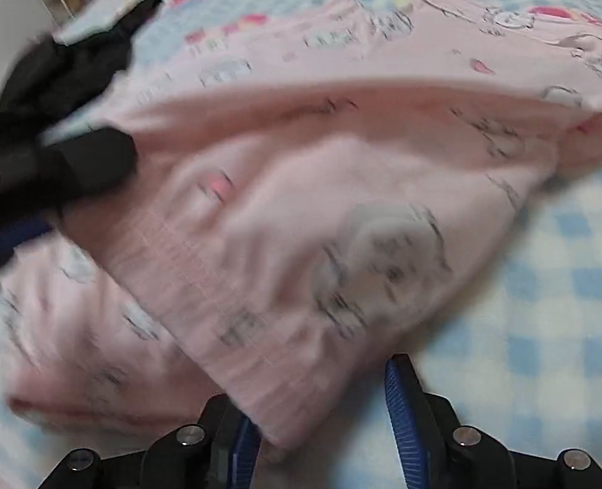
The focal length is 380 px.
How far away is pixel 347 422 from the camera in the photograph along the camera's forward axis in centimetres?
11.6

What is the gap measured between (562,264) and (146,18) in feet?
2.277

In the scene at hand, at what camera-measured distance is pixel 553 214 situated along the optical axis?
0.128 m

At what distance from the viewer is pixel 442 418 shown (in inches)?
3.14

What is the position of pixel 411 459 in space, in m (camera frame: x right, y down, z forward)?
(0.025, 0.049, 0.074)

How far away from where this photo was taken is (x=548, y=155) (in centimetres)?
13.4

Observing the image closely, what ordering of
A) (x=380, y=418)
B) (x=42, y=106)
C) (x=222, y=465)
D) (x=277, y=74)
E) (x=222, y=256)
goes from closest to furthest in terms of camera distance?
(x=222, y=465) → (x=222, y=256) → (x=380, y=418) → (x=277, y=74) → (x=42, y=106)

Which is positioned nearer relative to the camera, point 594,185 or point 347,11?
point 594,185

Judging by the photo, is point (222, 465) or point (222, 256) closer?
point (222, 465)

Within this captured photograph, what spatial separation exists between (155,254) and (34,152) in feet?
0.132

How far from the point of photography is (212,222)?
0.094 m

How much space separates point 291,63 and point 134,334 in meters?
0.216

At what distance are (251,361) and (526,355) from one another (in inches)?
3.53

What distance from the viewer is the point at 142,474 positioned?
6.0 centimetres

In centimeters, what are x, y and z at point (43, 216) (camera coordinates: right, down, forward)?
(-6.2, -0.8, 7.6)

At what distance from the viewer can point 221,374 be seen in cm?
8.8

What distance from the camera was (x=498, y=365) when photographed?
0.108 metres

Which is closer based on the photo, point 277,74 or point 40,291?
point 40,291

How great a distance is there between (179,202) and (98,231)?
23mm

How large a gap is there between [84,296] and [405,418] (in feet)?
0.607

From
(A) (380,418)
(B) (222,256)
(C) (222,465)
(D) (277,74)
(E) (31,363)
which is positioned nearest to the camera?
(C) (222,465)

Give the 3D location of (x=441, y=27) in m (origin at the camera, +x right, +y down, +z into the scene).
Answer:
(0.105, -0.168, 0.241)

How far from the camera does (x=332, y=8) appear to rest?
318 mm
